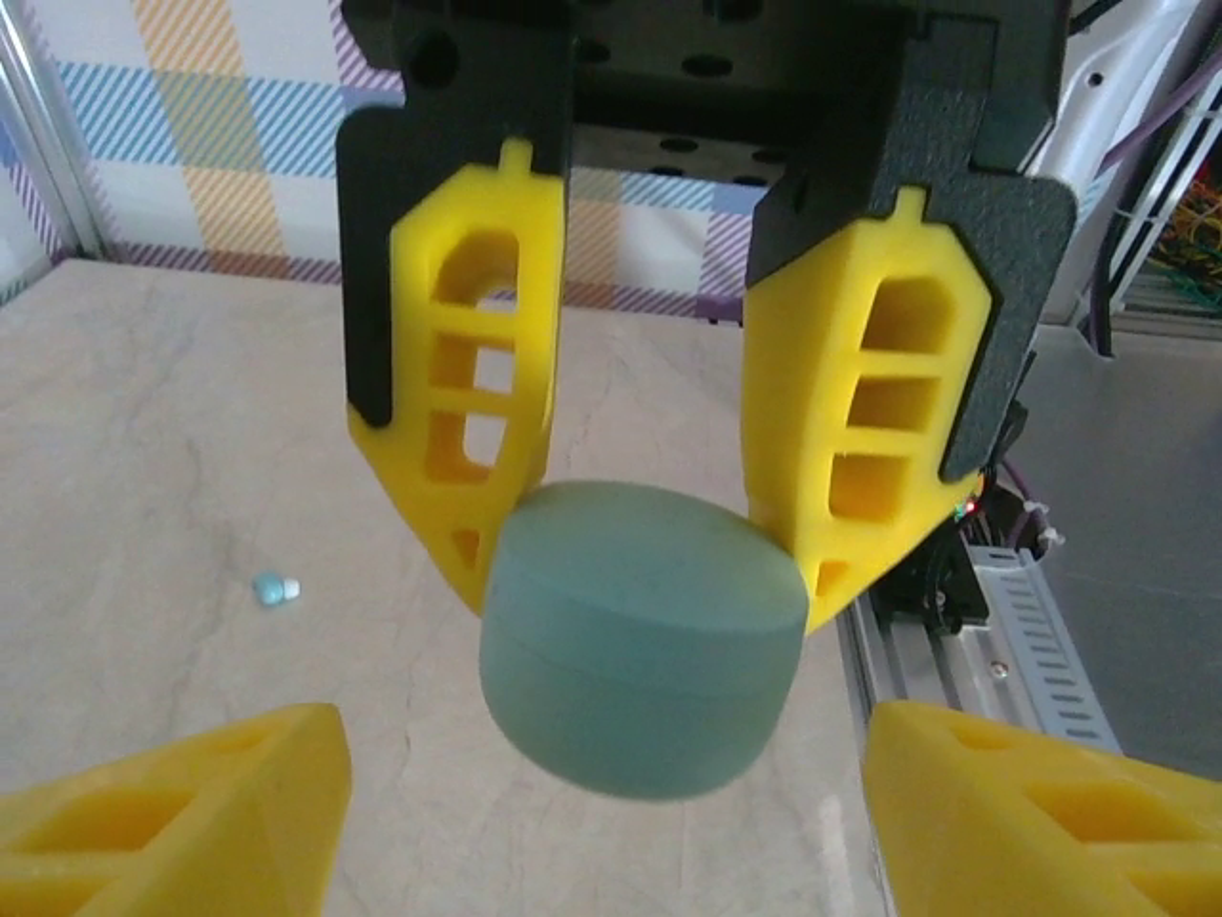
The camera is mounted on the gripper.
[request] Please tell me the depth of the case as seen from the camera. (Unit: meters) A rough figure will do. Format: JSON
[reply] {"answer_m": 0.08}
[request] check: width of the case < 0.02 m? Format: JSON
[reply] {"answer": false}
